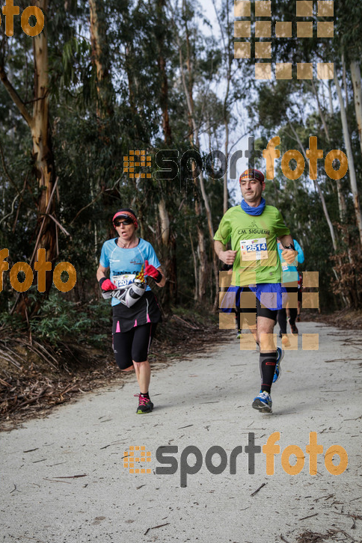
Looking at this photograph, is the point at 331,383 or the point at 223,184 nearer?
the point at 331,383

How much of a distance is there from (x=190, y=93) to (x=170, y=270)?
12149mm

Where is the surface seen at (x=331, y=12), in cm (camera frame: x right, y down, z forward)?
(417, -717, 1506)

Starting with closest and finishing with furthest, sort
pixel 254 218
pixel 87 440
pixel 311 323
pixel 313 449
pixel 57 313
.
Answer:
1. pixel 313 449
2. pixel 87 440
3. pixel 254 218
4. pixel 57 313
5. pixel 311 323

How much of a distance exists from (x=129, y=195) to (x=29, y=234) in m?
3.01

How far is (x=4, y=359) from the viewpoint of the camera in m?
6.59

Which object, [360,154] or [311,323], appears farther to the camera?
[360,154]

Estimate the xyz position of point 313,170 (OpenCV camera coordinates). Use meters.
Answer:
(6.45, -4.91, 26.57)

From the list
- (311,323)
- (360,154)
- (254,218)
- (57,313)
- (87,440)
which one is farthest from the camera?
(360,154)

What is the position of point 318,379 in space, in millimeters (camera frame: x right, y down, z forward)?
(1559, 1228, 6178)

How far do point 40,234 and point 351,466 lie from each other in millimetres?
5969

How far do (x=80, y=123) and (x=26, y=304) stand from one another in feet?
15.8

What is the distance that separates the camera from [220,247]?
5177mm

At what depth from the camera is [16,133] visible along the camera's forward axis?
24.4 m

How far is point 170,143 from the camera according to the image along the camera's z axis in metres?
13.2

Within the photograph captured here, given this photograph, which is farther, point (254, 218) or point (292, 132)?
point (292, 132)

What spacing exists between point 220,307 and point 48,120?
4786 mm

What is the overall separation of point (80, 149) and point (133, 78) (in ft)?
12.2

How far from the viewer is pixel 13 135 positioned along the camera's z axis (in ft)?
80.0

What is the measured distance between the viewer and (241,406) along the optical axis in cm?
502

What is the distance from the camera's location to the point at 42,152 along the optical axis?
27.3 ft

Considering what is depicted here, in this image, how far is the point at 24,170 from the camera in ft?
28.5

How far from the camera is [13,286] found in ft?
25.6
